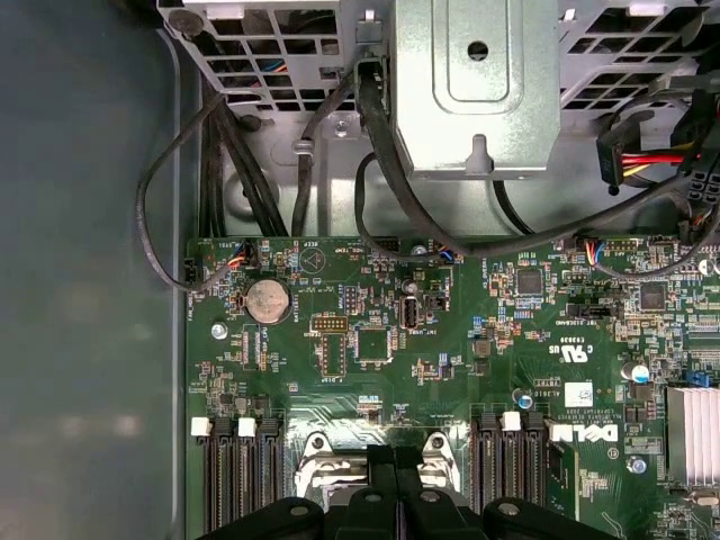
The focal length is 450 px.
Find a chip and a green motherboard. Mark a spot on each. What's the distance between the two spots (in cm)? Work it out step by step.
Chip: at (529, 278), depth ≈ 20.8 cm
Green motherboard: at (345, 345), depth ≈ 20.9 cm
Offset across the image ≈ 9.1 cm
Depth offset = 20.9 − 20.8 = 0.1 cm
Total distance = √(offset across the image² + depth offset²) = √(9.1² + 0.1²) = 9.1 cm
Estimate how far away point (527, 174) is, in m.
0.13
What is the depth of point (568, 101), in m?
0.21
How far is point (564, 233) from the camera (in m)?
0.20
